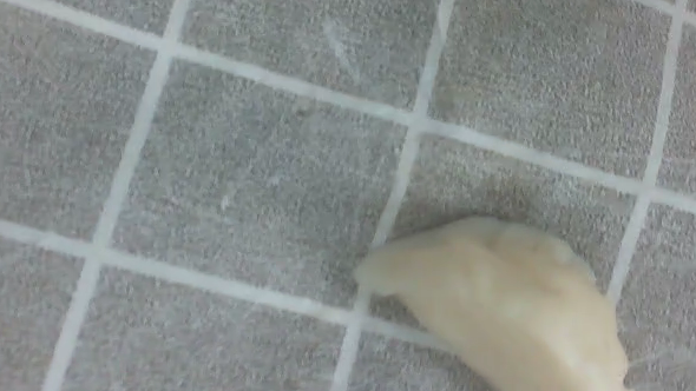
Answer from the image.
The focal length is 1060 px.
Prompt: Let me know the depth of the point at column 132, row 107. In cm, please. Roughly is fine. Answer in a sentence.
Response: The estimated depth of the point at column 132, row 107 from the camera is 19 cm.

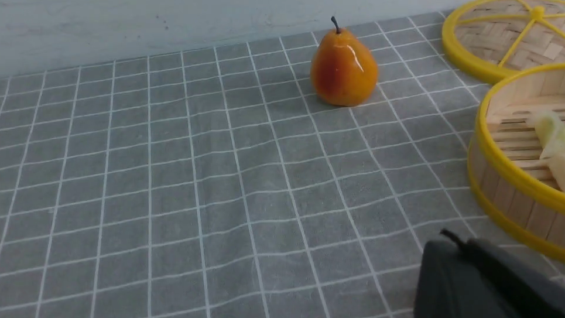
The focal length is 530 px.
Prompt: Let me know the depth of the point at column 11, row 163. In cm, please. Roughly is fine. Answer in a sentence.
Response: The estimated depth of the point at column 11, row 163 from the camera is 58 cm.

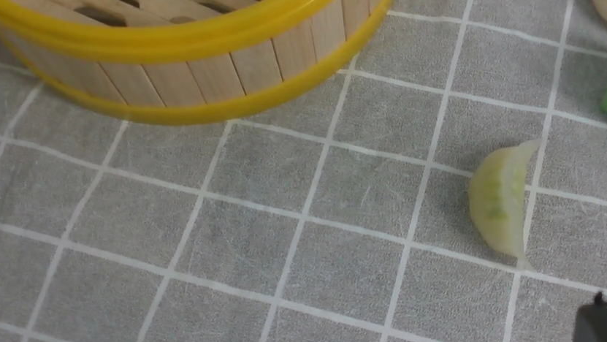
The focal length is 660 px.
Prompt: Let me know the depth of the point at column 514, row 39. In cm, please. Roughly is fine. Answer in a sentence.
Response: The estimated depth of the point at column 514, row 39 from the camera is 33 cm.

